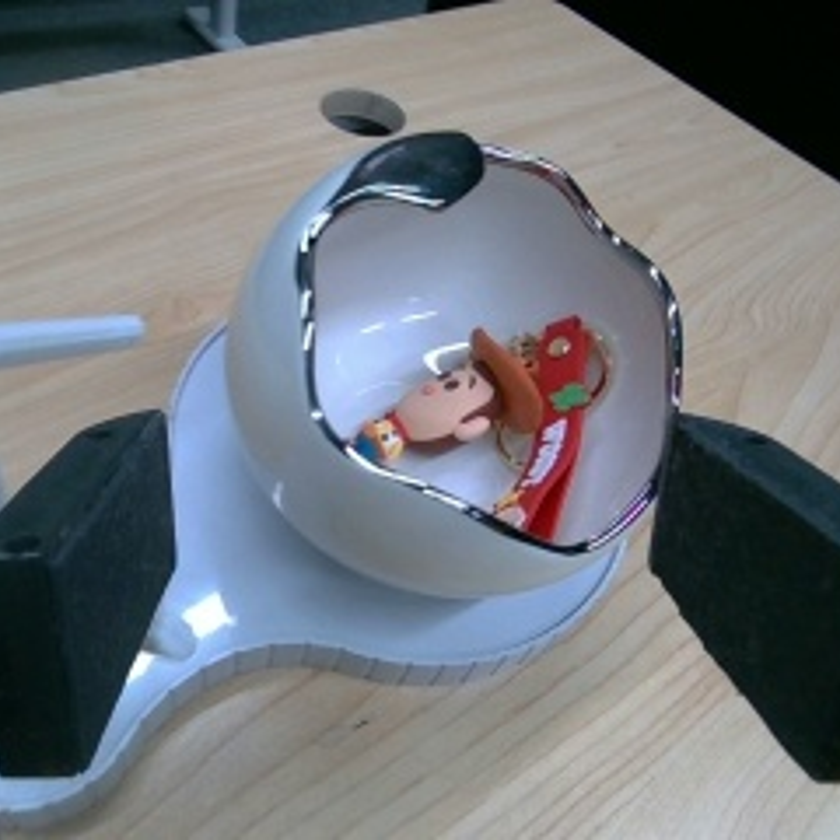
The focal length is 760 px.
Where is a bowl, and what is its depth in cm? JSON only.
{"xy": [449, 288], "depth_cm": 26.4}
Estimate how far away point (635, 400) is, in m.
0.24
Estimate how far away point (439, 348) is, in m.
0.27
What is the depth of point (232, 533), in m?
0.24
